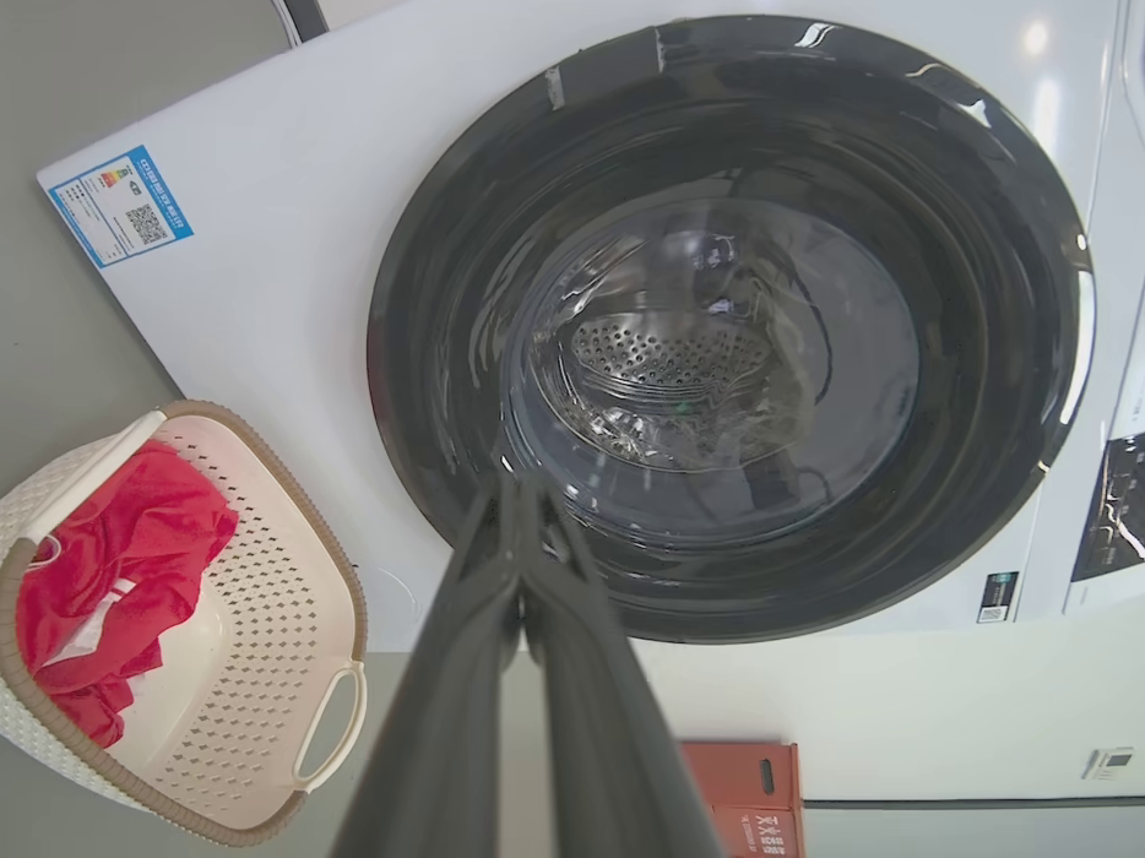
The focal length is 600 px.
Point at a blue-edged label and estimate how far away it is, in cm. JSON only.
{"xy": [118, 204], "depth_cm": 45.9}
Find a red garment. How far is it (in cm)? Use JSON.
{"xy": [145, 535], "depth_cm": 42.7}
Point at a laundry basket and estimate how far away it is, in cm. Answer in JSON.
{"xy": [205, 758], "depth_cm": 47.9}
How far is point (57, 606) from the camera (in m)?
0.380
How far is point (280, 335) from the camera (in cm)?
49.3
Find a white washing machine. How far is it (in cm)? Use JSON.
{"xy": [782, 253], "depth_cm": 40.4}
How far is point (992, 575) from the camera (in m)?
0.523
